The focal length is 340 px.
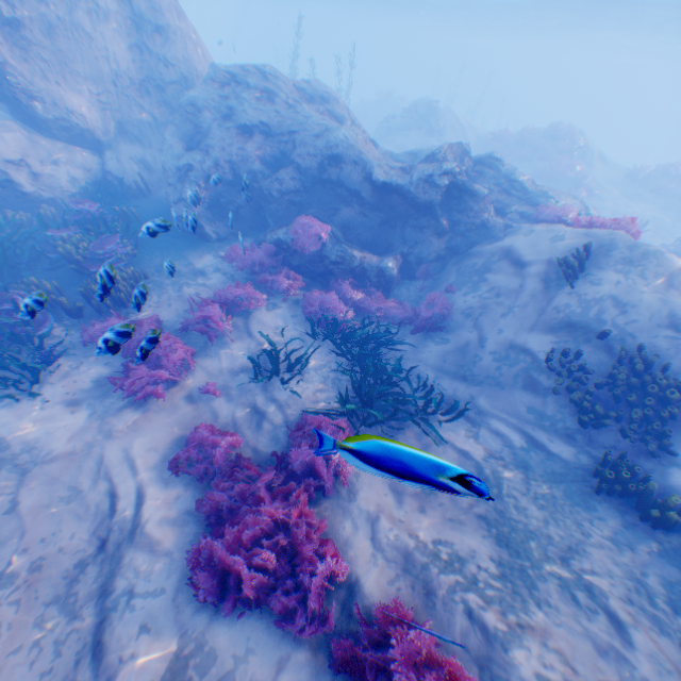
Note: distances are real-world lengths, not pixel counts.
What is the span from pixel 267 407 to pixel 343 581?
3761mm

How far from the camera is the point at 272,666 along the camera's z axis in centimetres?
385

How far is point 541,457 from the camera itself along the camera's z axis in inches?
273

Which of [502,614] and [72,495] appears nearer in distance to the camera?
[502,614]

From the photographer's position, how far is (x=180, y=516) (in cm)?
551

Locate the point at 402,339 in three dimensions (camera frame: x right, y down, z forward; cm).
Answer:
(173, -1, 948)

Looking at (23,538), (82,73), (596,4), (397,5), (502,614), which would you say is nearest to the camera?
(502,614)

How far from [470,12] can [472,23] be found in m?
9.44

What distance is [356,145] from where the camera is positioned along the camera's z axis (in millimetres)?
11773

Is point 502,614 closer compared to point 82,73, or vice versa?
point 502,614

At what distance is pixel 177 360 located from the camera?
7.72 meters

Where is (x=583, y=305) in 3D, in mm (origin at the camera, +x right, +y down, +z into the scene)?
(5830, -829, 8164)

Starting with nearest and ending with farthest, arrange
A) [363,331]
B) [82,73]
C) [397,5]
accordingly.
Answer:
[363,331]
[82,73]
[397,5]

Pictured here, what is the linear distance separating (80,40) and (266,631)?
18.1 m

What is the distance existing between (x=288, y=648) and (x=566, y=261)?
9.19 m

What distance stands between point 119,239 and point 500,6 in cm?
4694

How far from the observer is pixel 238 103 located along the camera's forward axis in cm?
1265

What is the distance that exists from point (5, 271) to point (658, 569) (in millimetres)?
15240

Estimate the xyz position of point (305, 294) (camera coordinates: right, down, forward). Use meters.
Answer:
(-0.99, -1.32, 9.71)

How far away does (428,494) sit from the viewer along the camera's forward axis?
607 centimetres

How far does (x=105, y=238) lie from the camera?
9898 millimetres

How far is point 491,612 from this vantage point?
14.4 feet

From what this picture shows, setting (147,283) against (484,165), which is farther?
(484,165)
